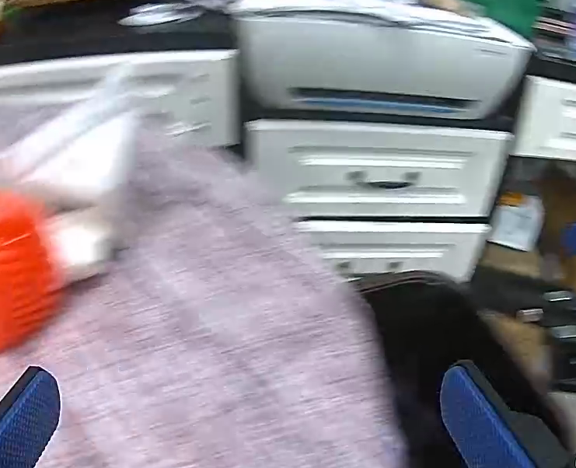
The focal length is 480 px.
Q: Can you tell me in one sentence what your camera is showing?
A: It's a blurry indoor view of a table covered in a mauve cloth with some objects at its left edge, and white drawers in the background.
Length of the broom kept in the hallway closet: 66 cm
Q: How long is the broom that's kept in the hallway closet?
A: The broom is 66 cm long.
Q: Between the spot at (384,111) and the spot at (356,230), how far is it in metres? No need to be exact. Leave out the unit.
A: 0.22
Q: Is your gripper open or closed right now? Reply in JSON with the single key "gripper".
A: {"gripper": "open"}
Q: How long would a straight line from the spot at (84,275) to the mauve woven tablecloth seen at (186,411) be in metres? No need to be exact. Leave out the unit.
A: 0.11
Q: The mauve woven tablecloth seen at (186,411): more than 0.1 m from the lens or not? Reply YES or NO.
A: YES
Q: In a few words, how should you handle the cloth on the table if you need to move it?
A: Clear it first, then pull gently.
